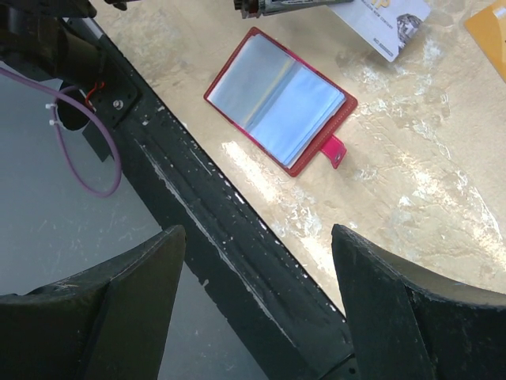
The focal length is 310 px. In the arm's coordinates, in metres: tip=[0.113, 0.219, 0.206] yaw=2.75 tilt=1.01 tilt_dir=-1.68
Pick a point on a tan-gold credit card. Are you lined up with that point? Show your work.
Tan-gold credit card: at (485, 25)
Spot straight below the gripper: (332, 224)
Offset right in the image ≈ 0.141 m
Offset up in the image ≈ 0.177 m
Image right, in the arm's axes = (cos(yaw), sin(yaw)) = (cos(2.75), sin(2.75)) = (-0.924, 0.382)
Image up, in the arm's axes = (-sin(yaw), cos(yaw)) = (-0.382, -0.924)
Move = offset right * image right + offset up * image up = 0.141 * (-0.924, 0.382) + 0.177 * (-0.382, -0.924) = (-0.198, -0.110) m
New position = tip + move = (0.113, 0.219) + (-0.198, -0.110) = (-0.085, 0.109) m
Length of the move = sqrt((-0.198)^2 + (-0.110)^2) = 0.227 m
Lined up (within 0.02 m)? 0.227 >= 0.02, so no
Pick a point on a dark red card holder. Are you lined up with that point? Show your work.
Dark red card holder: at (326, 142)
Spot straight below the gripper: (332, 224)
Offset right in the image ≈ -0.004 m
Offset up in the image ≈ 0.085 m
Image right, in the arm's axes = (cos(yaw), sin(yaw)) = (cos(2.75), sin(2.75)) = (-0.924, 0.382)
Image up, in the arm's axes = (-sin(yaw), cos(yaw)) = (-0.382, -0.924)
Move = offset right * image right + offset up * image up = -0.004 * (-0.924, 0.382) + 0.085 * (-0.382, -0.924) = (-0.029, -0.080) m
New position = tip + move = (0.113, 0.219) + (-0.029, -0.080) = (0.084, 0.139) m
Length of the move = sqrt((-0.029)^2 + (-0.080)^2) = 0.085 m
Lined up (within 0.02 m)? 0.085 >= 0.02, so no
